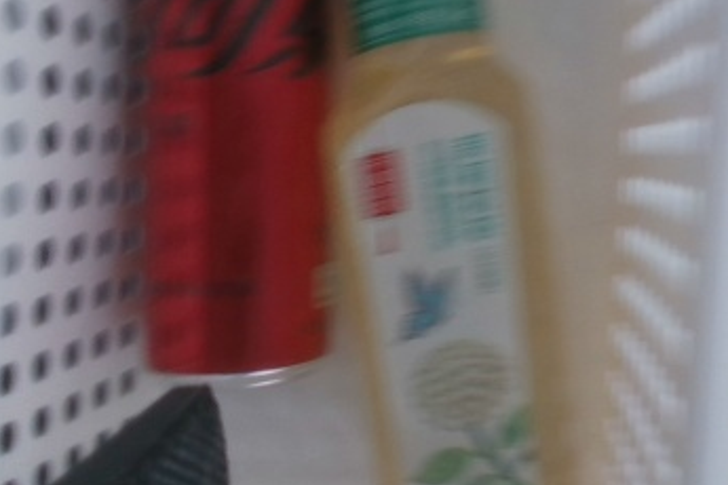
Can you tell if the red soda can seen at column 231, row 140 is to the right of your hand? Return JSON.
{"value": false}
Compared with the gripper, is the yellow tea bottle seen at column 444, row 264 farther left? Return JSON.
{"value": true}
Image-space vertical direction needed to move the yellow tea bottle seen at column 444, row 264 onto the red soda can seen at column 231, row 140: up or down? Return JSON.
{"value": "up"}
